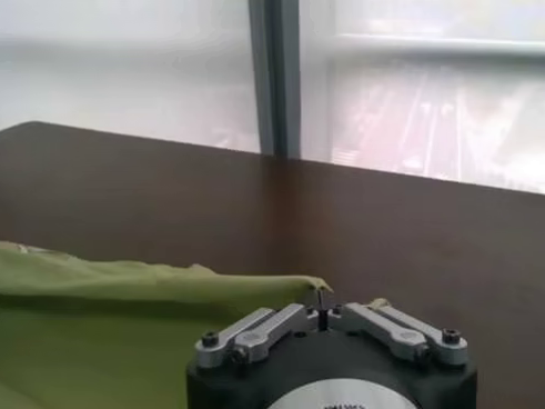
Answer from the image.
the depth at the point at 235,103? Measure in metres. 0.833m
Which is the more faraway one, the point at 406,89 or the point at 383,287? The point at 406,89
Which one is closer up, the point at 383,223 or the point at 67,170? The point at 383,223
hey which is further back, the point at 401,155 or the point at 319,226 The point at 401,155
